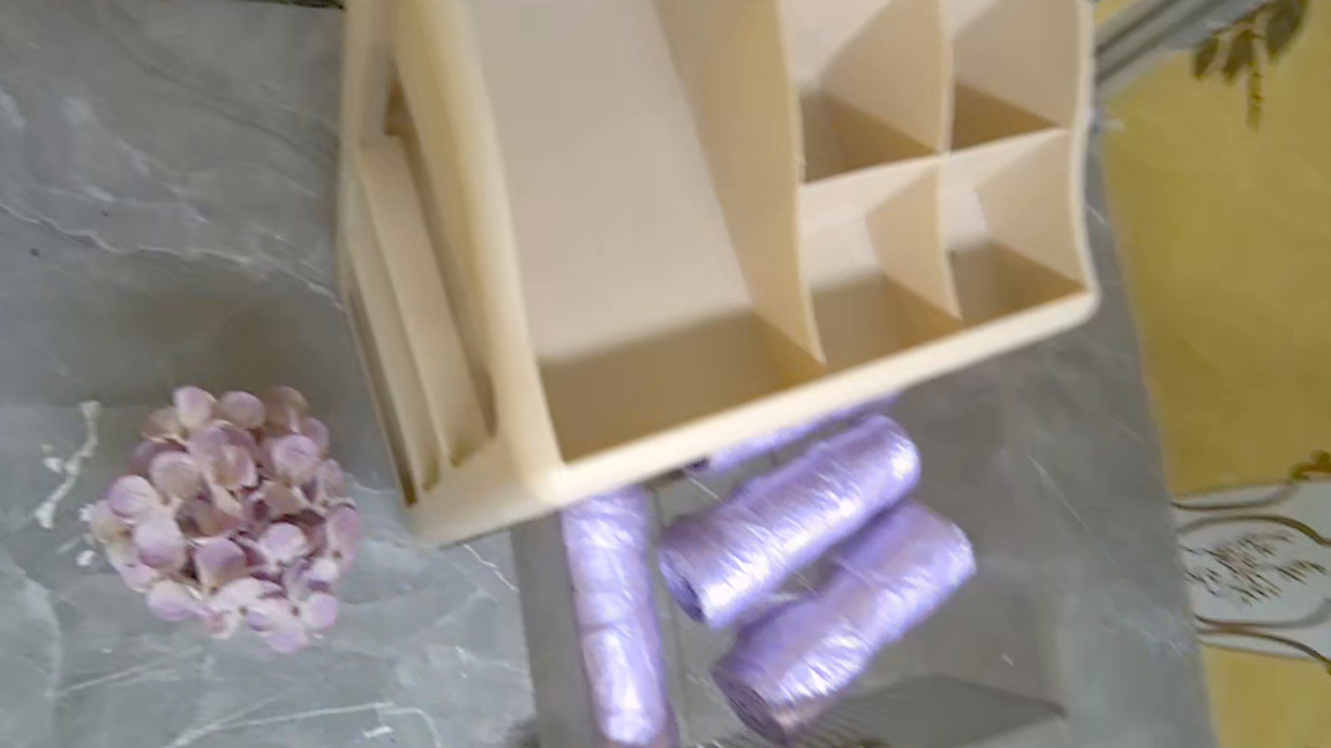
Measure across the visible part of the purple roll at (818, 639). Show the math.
True span ~ 10.5 cm
Edges: (738, 715), (946, 521)
Apparent span = sqrt((946 - 738)**2 + (715 - 521)**2) = 284 px
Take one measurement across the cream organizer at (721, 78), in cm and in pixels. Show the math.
True span ~ 24.5 cm
Edges: (341, 162), (1080, 162)
Apparent span = 1080 - 341 = 739 px
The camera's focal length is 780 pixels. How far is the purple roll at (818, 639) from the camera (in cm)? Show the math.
Distance = focal length * true span / apparent span = 780 * 10.5 / 284 = 28.8 cm
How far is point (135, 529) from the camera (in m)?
0.292
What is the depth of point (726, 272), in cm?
23.1
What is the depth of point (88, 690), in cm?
36.7
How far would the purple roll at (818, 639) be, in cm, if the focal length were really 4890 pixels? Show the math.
Distance = focal length * true span / apparent span = 4890 * 10.5 / 284 = 180.8 cm
